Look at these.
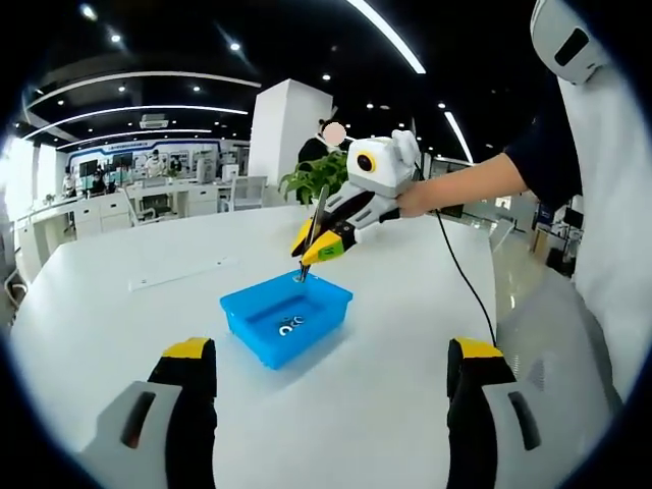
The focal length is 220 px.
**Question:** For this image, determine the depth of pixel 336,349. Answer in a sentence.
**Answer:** The camera sees pixel 336,349 at a depth of 27.2 cm.

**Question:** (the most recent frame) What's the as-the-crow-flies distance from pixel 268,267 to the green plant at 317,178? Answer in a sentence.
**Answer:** The distance separating pixel 268,267 and the green plant at 317,178 is roughly 38.0 cm.

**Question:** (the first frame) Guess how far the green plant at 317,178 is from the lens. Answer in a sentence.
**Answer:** The green plant at 317,178 has a depth from the camera of 72.6 cm.

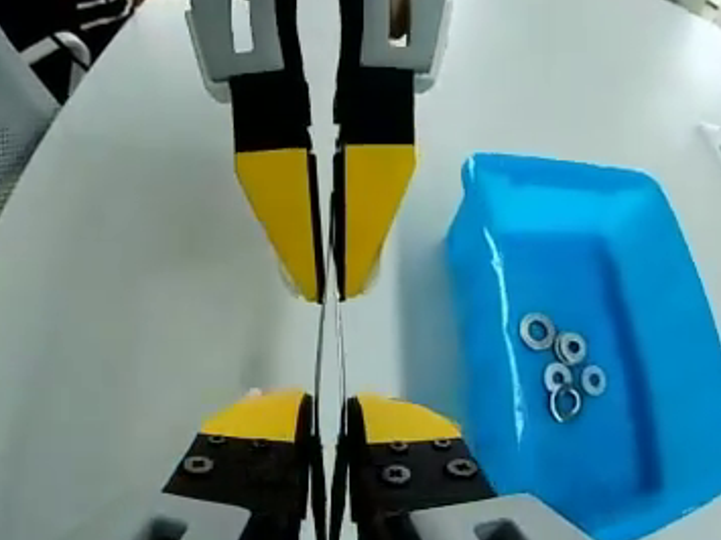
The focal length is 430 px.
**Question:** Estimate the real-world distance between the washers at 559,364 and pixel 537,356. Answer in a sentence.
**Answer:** Measured in 3D, the distance from the washers at 559,364 to pixel 537,356 is 1.2 cm.

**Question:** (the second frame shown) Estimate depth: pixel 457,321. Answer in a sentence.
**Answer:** The camera sees pixel 457,321 at a depth of 19.6 cm.

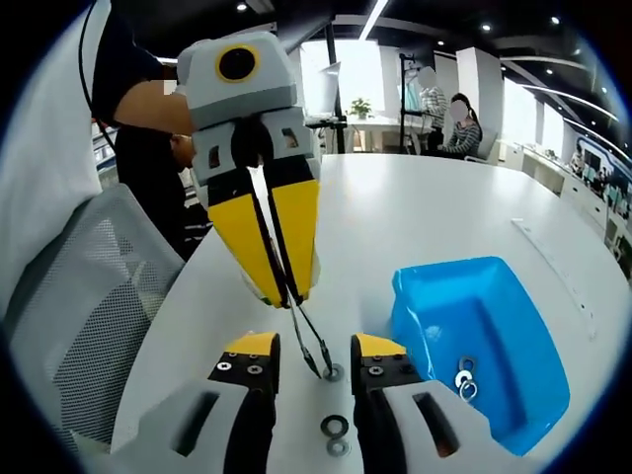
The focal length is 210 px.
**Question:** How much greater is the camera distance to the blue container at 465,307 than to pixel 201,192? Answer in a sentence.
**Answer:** The depth of the blue container at 465,307 exceeds that of pixel 201,192 by 6.7 cm.

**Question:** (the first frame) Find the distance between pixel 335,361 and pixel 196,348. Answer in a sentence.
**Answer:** The segment joining pixel 335,361 and pixel 196,348 has a length of 21.3 cm.

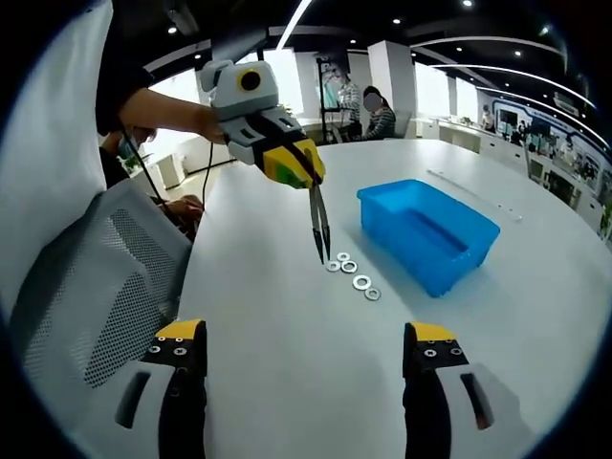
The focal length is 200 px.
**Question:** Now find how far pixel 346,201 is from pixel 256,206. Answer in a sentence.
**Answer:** The distance of pixel 256,206 from pixel 346,201 is about 16.9 cm.

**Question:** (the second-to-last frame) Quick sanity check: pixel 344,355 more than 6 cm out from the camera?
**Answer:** yep

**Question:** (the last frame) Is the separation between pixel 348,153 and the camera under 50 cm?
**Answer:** nope

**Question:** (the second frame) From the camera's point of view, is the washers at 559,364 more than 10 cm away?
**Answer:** yep

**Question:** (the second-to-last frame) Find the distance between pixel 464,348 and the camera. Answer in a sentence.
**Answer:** Pixel 464,348 lies at roughly 12.8 cm from the camera.

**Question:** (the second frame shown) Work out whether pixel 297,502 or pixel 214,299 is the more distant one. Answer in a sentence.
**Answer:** Between pixel 297,502 and pixel 214,299, the greater distance from the camera belongs to pixel 214,299.

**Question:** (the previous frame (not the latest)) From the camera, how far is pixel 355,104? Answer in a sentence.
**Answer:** The camera is separated from pixel 355,104 by 256.2 cm.

